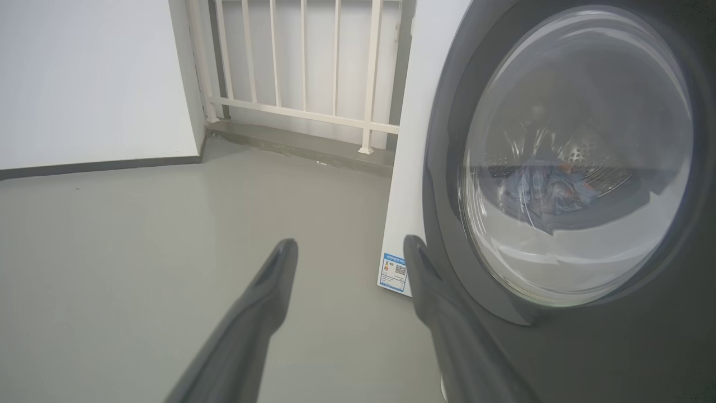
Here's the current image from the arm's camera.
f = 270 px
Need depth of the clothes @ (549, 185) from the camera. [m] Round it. 0.52
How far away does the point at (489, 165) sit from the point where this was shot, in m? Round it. 0.51
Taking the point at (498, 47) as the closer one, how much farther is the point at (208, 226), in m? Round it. 0.56
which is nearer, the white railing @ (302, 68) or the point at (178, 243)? point at (178, 243)
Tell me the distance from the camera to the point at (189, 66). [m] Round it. 1.40
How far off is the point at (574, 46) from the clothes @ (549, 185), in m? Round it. 0.24
